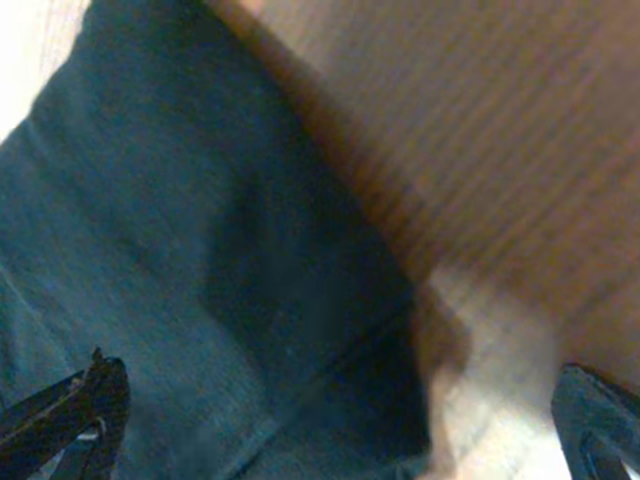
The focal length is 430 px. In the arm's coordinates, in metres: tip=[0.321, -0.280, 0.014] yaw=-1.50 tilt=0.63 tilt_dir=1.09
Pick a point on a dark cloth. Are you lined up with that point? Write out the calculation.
Dark cloth: pixel (180, 259)
Going straight down, the gripper lands at: (372, 372)
Error right in the picture ≈ -0.052 m
Error up in the picture ≈ 0.026 m
Picture right, in the arm's axes = (cos(yaw), sin(yaw)) = (cos(-1.50), sin(-1.50)) = (0.071, -0.997)
Picture up, in the arm's axes = (-sin(yaw), cos(yaw)) = (0.997, 0.071)
Move = error right · picture right + error up · picture up = -0.052 · (0.071, -0.997) + 0.026 · (0.997, 0.071) = (0.022, 0.054) m
New position = tip + move = (0.321, -0.280) + (0.022, 0.054) = (0.343, -0.226) m
Distance to move = √(0.022² + 0.054²) = 0.058 m
Lined up (within 0.02 m)? 0.058 ≥ 0.02, so no
